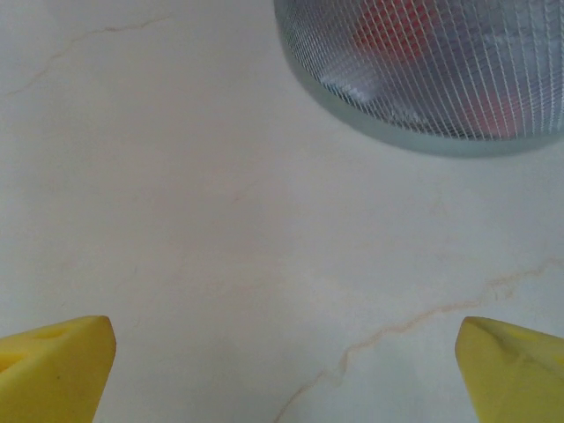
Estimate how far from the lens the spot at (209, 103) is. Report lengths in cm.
20.7 centimetres.
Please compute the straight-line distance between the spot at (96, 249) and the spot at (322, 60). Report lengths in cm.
15.1 centimetres.
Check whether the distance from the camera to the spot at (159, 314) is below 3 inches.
No.
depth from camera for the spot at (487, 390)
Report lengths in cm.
8.2 centimetres.
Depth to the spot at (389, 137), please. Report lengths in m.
0.183 metres.
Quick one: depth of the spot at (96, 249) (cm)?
17.8 centimetres.
